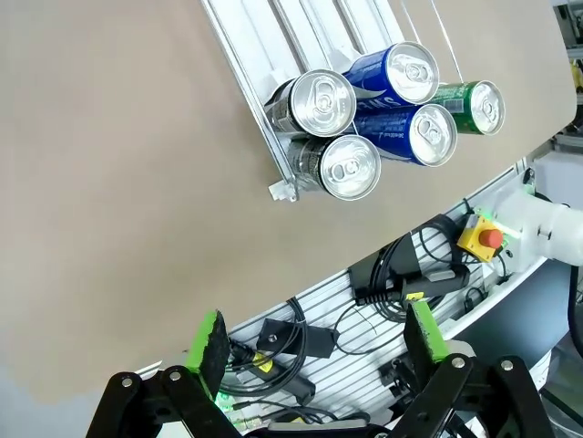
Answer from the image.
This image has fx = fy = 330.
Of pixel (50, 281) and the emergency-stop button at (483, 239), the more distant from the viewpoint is the emergency-stop button at (483, 239).
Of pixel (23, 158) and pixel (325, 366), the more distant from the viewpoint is pixel (325, 366).
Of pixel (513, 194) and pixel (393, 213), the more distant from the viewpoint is pixel (513, 194).
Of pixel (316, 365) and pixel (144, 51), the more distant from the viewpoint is pixel (316, 365).
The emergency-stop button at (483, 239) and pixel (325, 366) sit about 0.408 meters from each other.
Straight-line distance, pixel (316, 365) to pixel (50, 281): 0.514 meters.
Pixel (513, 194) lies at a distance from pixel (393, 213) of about 0.441 meters.
